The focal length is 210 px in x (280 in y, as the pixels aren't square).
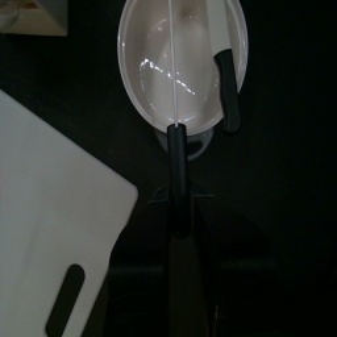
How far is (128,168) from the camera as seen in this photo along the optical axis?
0.780 feet

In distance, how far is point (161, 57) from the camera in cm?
21.8

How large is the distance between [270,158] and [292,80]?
0.229 ft

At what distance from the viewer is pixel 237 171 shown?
0.786 feet

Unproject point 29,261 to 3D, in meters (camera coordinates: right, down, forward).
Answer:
(-0.166, 0.083, 0.245)

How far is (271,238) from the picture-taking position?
248 mm

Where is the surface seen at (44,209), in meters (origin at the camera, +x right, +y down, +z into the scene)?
(-0.145, 0.036, 0.240)

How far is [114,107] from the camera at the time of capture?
23.2 centimetres

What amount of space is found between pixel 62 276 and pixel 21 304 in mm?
58

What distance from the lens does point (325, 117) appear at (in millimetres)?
236

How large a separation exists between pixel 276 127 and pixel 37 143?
27.4 cm

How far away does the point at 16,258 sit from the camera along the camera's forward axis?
245 mm

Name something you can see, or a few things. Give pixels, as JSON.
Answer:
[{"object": "white bowl", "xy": [145, 73]}]

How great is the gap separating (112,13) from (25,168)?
0.164 metres

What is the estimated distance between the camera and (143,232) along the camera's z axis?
8.5cm
